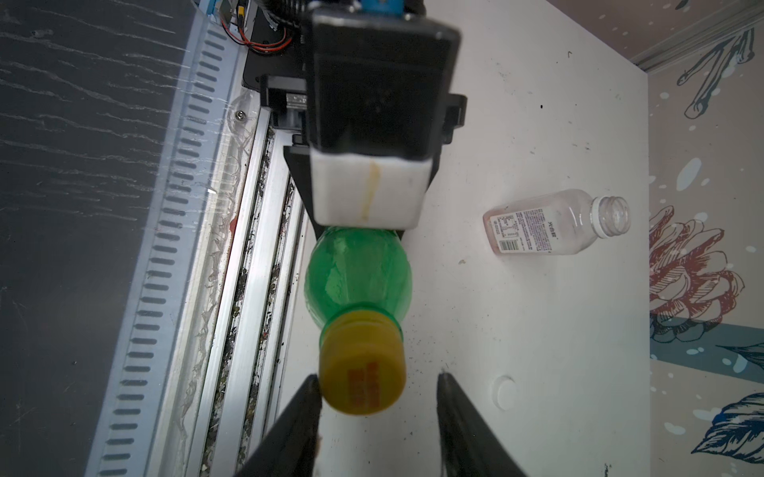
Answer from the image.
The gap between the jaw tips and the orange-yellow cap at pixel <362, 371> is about 1.4 centimetres.
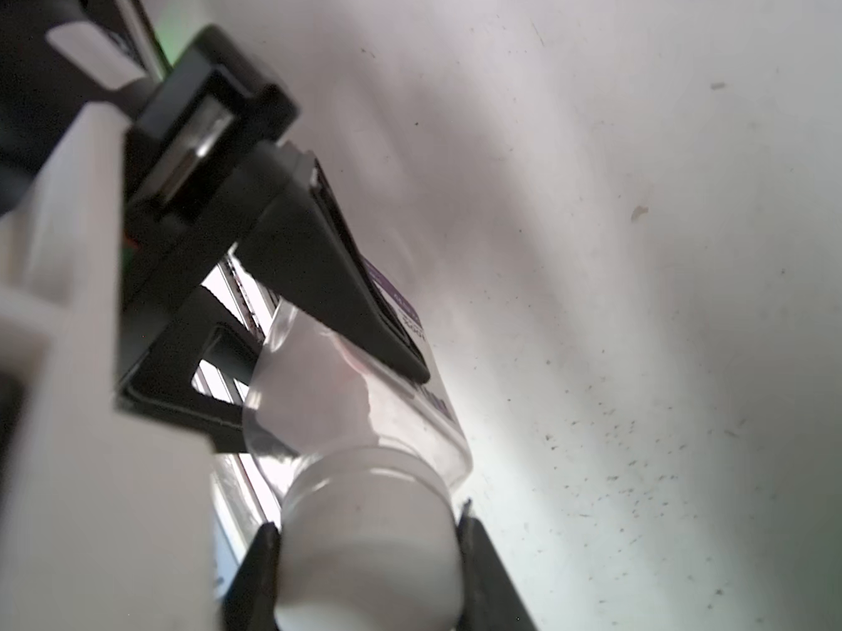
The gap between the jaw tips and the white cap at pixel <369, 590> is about 1.5 centimetres.
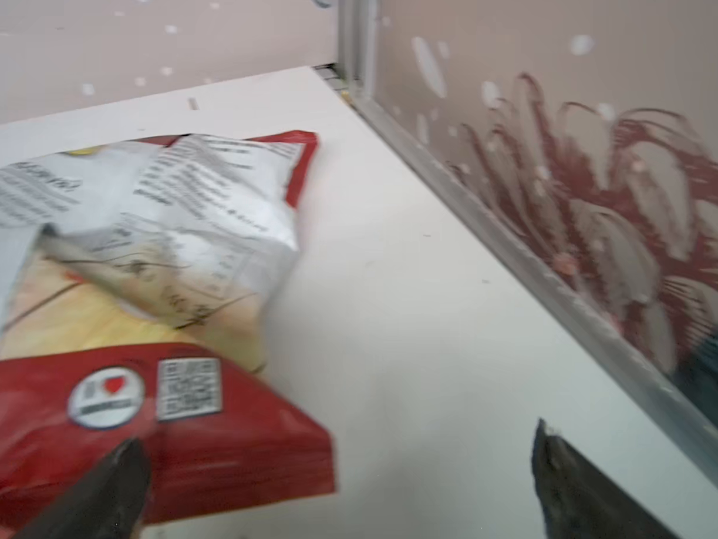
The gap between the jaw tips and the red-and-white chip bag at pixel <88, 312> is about 8.4 centimetres.
